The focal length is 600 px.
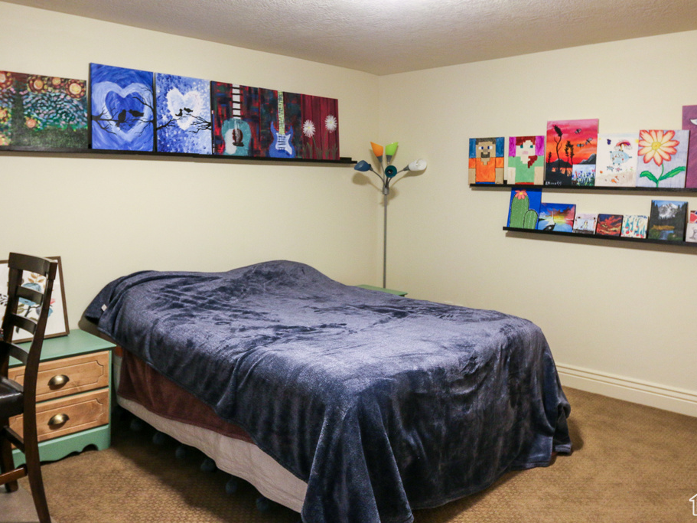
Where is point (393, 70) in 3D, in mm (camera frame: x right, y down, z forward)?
(344, -1462, 4606)

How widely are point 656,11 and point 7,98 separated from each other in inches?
127

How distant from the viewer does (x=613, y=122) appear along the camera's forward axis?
3.70 metres

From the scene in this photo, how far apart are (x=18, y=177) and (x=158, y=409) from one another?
138 cm

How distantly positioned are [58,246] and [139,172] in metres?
0.62

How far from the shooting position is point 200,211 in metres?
3.77

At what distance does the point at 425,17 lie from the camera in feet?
10.4

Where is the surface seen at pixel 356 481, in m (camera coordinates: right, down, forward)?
(0.03, 0.70, 1.93)

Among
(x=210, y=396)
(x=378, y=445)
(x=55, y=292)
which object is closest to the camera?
(x=378, y=445)

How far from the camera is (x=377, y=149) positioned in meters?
4.63

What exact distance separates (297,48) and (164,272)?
5.52 ft

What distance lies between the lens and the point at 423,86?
4561 millimetres

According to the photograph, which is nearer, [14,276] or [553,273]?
[14,276]

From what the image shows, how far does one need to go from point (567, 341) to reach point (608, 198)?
970 millimetres

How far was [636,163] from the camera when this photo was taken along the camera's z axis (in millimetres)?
3599

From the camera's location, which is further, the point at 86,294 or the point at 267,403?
the point at 86,294

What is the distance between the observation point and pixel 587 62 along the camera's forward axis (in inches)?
148

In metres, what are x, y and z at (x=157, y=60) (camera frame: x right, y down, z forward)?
(-1.12, -1.18, 3.49)

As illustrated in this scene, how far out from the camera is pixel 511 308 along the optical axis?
168 inches

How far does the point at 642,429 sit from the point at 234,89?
3116mm

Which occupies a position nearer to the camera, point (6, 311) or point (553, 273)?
point (6, 311)

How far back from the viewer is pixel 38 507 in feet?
7.15

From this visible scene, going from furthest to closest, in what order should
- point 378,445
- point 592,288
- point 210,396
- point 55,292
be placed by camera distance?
point 592,288, point 55,292, point 210,396, point 378,445
